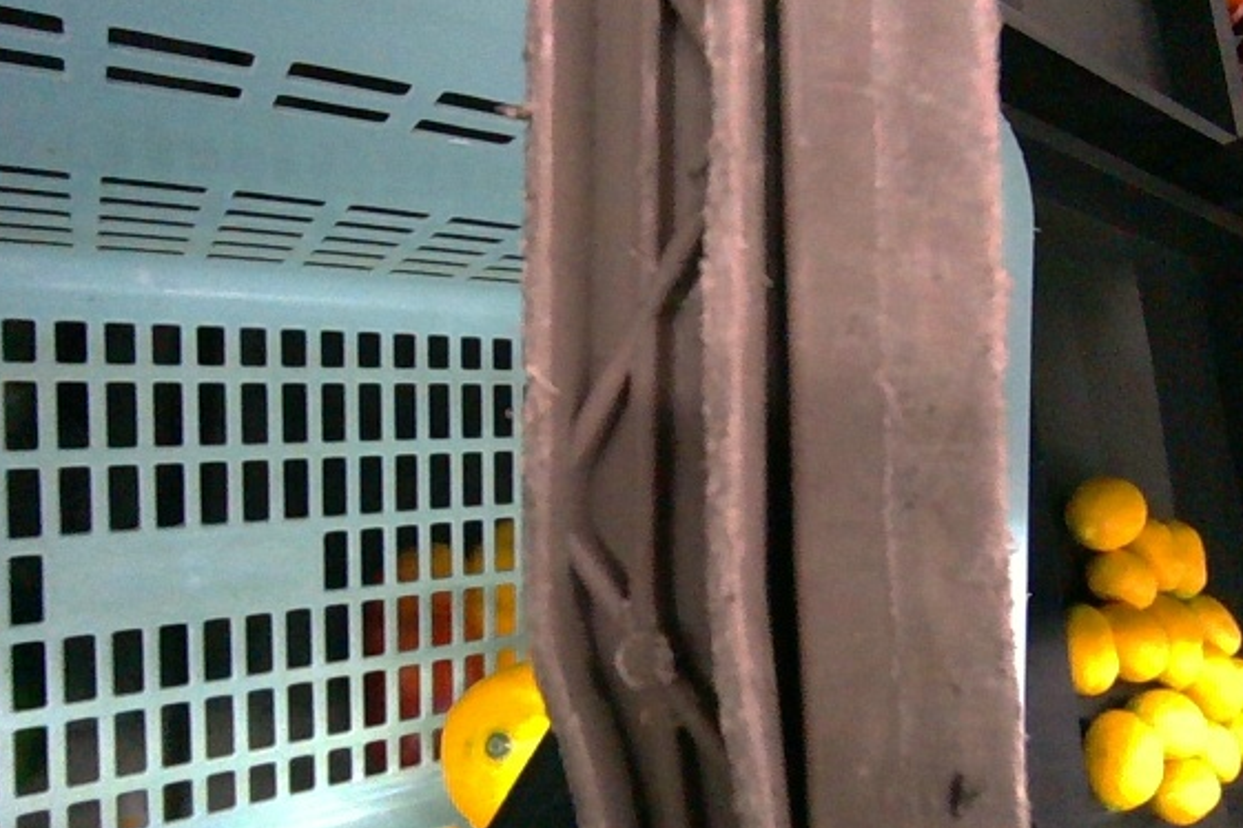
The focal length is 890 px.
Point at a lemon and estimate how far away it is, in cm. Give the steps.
Pixel: (1131, 771)
Edges: (1124, 711), (1124, 809)
Span in pixels = 809 - 711 = 98 px
Real span ≈ 8.2 cm
Distance = focal length · real span / span in pixels = 890 · 8.2 / 98 = 74.5 cm
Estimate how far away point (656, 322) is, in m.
0.07
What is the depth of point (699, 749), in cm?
7.0
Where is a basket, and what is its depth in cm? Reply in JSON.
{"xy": [229, 156], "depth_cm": 19.1}
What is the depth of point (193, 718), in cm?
29.2
